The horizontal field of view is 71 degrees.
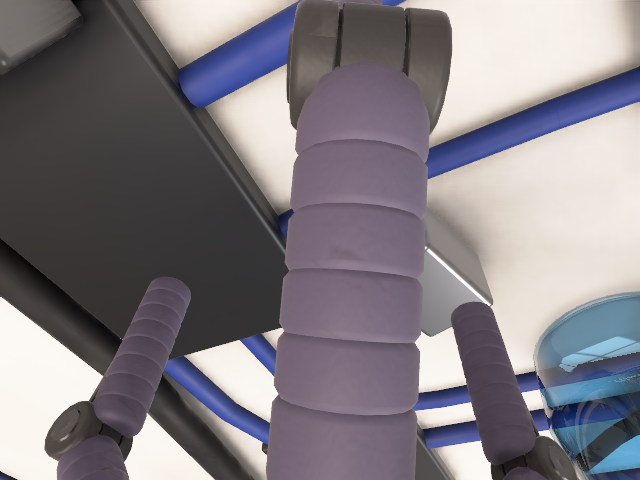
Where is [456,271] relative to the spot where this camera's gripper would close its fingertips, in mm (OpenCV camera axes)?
(53, 15, 52)

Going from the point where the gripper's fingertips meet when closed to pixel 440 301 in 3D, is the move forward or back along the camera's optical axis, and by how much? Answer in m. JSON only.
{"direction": "forward", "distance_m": 0.063}

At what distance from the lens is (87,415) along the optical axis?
0.354 ft

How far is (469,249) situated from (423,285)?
0.039 metres

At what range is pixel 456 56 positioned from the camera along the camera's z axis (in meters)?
0.160

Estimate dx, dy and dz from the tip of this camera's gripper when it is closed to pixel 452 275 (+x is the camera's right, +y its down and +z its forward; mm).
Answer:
(52, 17, 52)

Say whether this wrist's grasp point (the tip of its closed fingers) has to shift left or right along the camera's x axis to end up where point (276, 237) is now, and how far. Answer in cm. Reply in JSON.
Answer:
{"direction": "left", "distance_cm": 2.2}

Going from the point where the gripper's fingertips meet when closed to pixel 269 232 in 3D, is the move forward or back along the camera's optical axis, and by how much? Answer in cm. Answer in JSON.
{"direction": "forward", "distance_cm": 6.6}

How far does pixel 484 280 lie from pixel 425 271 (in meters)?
0.037

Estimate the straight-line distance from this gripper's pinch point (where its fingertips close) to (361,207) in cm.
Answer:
9.1

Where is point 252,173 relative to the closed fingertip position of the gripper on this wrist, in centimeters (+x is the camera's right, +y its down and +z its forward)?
(-3.2, -2.7, 6.4)

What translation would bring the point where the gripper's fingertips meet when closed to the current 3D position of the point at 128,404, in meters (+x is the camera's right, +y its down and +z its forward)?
(-0.051, 0.043, -0.019)

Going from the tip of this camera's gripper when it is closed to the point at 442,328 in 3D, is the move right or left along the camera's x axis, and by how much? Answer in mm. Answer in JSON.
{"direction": "right", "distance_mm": 54}

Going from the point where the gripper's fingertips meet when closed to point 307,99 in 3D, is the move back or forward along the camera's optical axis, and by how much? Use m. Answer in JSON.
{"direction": "back", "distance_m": 0.086}

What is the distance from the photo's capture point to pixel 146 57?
0.150 metres

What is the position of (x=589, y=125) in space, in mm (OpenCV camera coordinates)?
(106, -45, 175)

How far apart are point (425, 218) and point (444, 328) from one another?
0.054 meters

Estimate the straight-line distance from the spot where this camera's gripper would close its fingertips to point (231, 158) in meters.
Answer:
0.070

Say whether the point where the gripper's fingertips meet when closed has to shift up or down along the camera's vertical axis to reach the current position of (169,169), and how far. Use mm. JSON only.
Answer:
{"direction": "up", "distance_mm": 26}

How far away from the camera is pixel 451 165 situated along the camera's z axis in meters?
0.179
